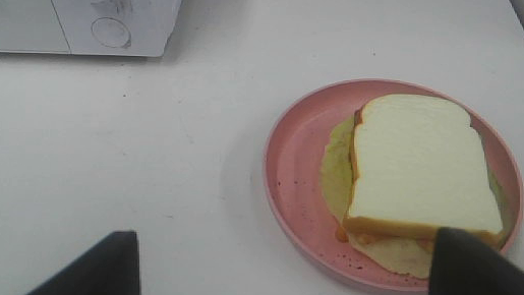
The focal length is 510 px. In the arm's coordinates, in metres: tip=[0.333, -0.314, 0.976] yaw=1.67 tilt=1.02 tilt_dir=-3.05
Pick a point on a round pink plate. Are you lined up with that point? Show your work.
Round pink plate: at (296, 185)
Spot straight below the gripper: below the image
Gap right in the image ~ 0.021 m
Gap up in the image ~ 0.176 m
Image right, in the arm's axes = (cos(yaw), sin(yaw)) = (cos(1.67), sin(1.67)) = (-0.099, 0.995)
Image up, in the arm's axes = (-sin(yaw), cos(yaw)) = (-0.995, -0.099)
Move = gap right * image right + gap up * image up = 0.021 * (-0.099, 0.995) + 0.176 * (-0.995, -0.099) = (-0.177, 0.003) m
Goal = tip + move = (0.333, -0.314) + (-0.177, 0.003) = (0.156, -0.311) m
Distance to move = sqrt((-0.177)**2 + 0.003**2) = 0.177 m
Lined up (within 0.02 m)? 0.177 >= 0.02, so no
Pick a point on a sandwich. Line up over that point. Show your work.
Sandwich: at (423, 169)
Spot straight below the gripper: below the image
Gap right in the image ~ 0.114 m
Gap up in the image ~ 0.163 m
Image right, in the arm's axes = (cos(yaw), sin(yaw)) = (cos(1.67), sin(1.67)) = (-0.099, 0.995)
Image up, in the arm's axes = (-sin(yaw), cos(yaw)) = (-0.995, -0.099)
Move = gap right * image right + gap up * image up = 0.114 * (-0.099, 0.995) + 0.163 * (-0.995, -0.099) = (-0.173, 0.097) m
Goal = tip + move = (0.333, -0.314) + (-0.173, 0.097) = (0.160, -0.217) m
Distance to move = sqrt((-0.173)**2 + 0.097**2) = 0.198 m
Lined up before moving (within 0.02 m)? 0.198 >= 0.02, so no
